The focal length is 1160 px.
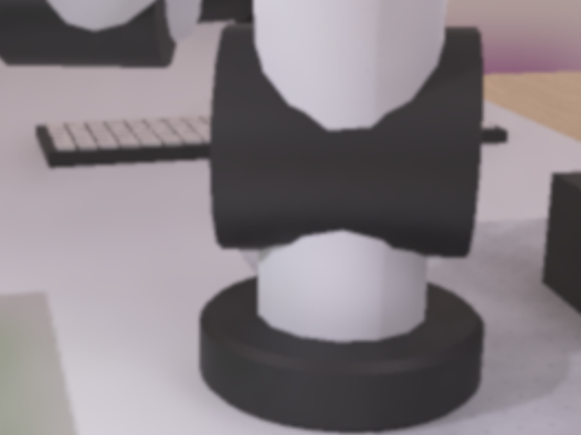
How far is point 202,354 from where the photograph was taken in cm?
56.6

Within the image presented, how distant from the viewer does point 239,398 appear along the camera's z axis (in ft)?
1.764

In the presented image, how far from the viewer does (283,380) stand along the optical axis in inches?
20.50

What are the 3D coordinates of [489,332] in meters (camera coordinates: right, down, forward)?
(0.110, 0.064, 0.651)

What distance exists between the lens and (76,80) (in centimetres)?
145.3

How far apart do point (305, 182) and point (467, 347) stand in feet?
0.368

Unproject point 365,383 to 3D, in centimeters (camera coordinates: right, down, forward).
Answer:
(3.3, 7.3, 51.5)

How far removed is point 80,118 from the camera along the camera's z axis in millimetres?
1223

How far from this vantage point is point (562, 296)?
703 mm

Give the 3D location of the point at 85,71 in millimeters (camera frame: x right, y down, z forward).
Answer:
(-270, -191, 1521)

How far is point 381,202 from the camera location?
512 millimetres

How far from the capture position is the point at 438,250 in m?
0.534

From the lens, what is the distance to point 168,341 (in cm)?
62.9
